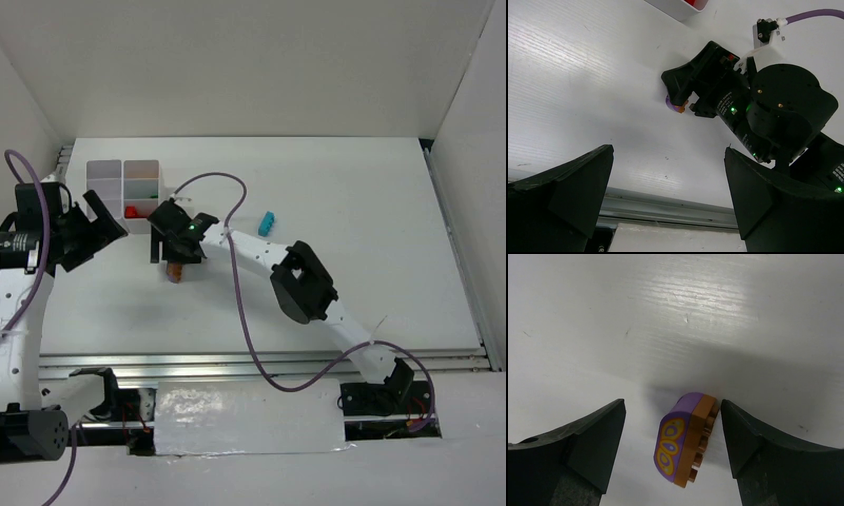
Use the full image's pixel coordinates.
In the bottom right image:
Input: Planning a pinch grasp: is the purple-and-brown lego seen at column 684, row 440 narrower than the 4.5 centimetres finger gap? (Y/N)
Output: Y
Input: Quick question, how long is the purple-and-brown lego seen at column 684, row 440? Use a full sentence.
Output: The estimated length of the purple-and-brown lego seen at column 684, row 440 is 6.6 centimetres.
